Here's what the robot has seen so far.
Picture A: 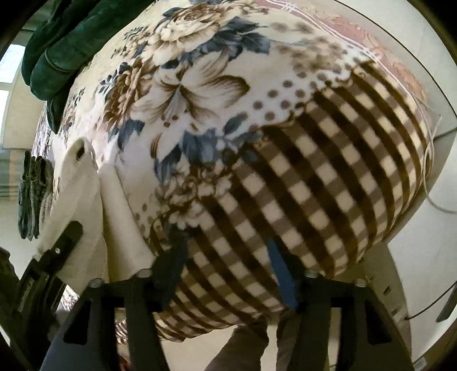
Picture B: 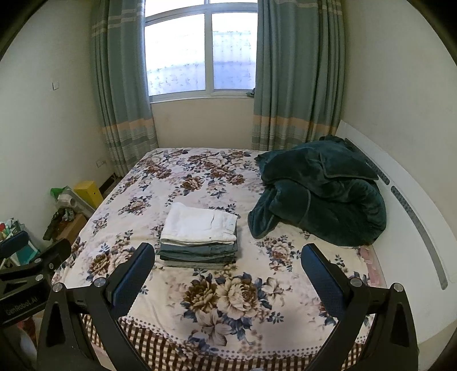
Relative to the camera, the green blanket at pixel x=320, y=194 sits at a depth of 82.9 centimetres.
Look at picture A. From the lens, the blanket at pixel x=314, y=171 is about 16.5 centimetres away.
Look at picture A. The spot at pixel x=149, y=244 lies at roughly 23.6 centimetres from the camera.
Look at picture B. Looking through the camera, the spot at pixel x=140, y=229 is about 89.2 centimetres away.
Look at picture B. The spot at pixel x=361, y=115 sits 104.2 centimetres from the camera.
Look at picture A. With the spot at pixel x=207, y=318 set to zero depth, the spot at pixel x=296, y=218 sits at -4.6 centimetres.
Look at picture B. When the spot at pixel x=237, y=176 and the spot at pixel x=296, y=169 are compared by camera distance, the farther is the spot at pixel x=237, y=176.
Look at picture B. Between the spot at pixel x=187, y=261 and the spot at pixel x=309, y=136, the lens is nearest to the spot at pixel x=187, y=261.
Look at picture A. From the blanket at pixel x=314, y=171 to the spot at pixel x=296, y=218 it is 5.3 centimetres.
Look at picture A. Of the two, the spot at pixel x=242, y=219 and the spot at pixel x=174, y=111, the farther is the spot at pixel x=174, y=111.
